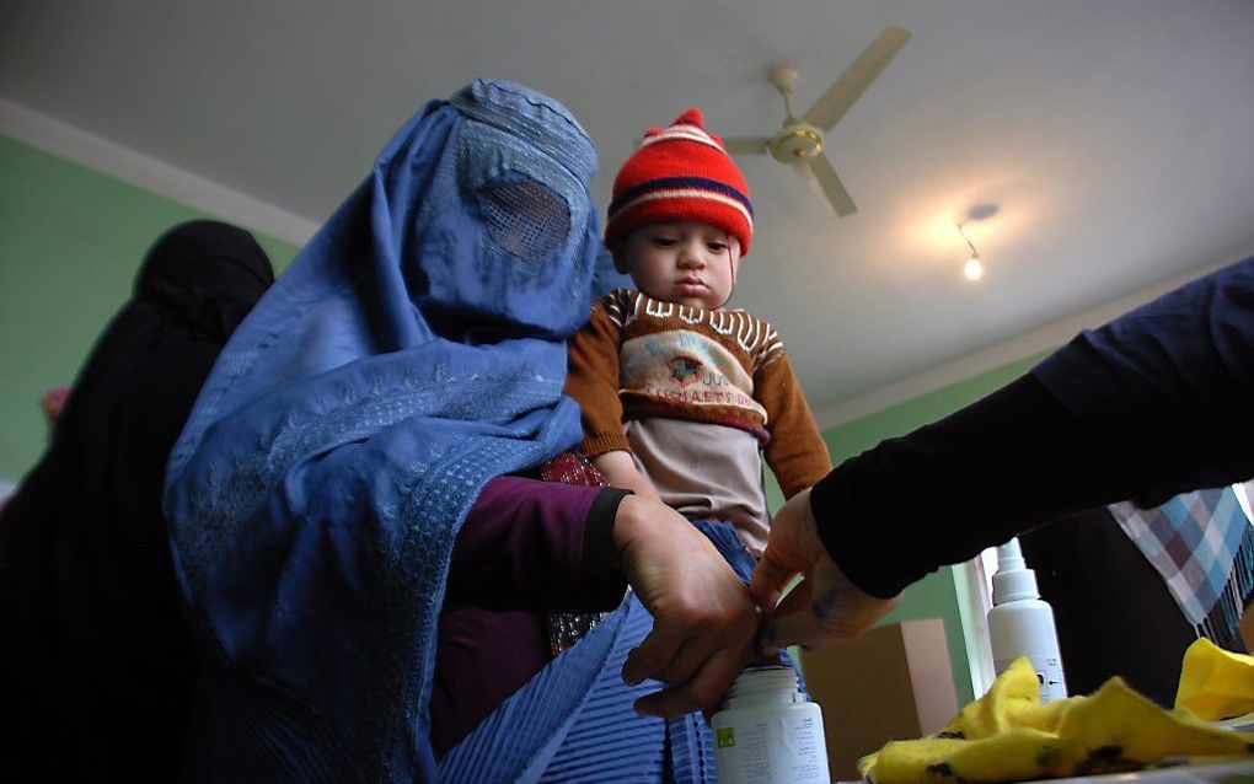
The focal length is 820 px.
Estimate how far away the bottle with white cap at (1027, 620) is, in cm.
96.3
